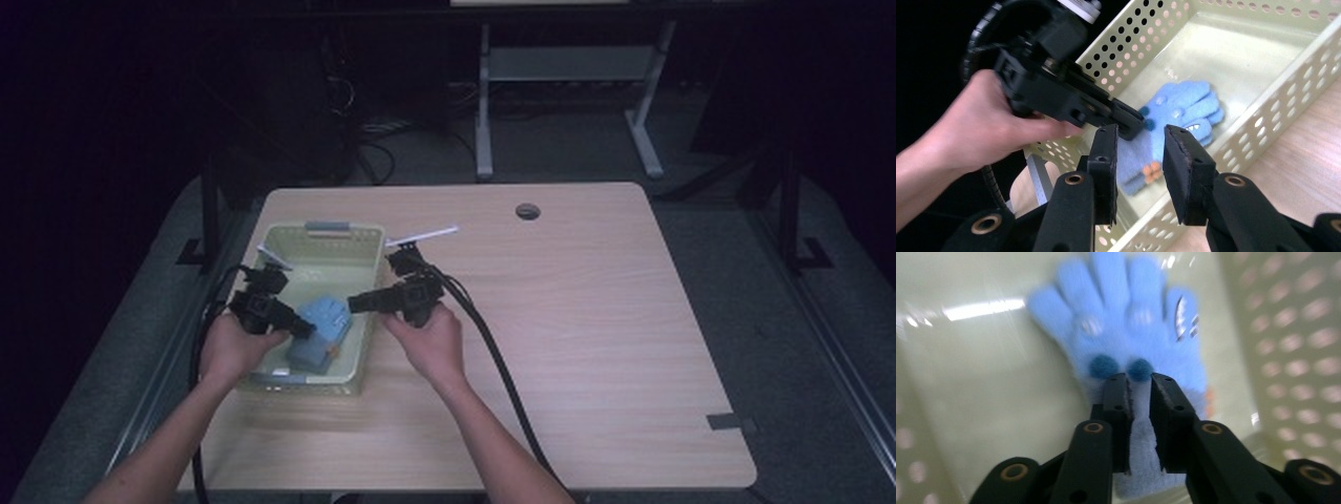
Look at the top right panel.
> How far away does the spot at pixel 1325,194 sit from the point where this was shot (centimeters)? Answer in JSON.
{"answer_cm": 15.7}
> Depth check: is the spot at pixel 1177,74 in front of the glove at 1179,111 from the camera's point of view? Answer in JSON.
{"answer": false}
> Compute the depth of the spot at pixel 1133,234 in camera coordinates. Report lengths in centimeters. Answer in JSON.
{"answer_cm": 13.4}
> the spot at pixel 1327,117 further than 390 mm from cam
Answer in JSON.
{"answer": false}
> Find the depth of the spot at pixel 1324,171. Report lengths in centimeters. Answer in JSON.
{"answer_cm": 16.3}
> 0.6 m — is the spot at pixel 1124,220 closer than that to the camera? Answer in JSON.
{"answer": true}
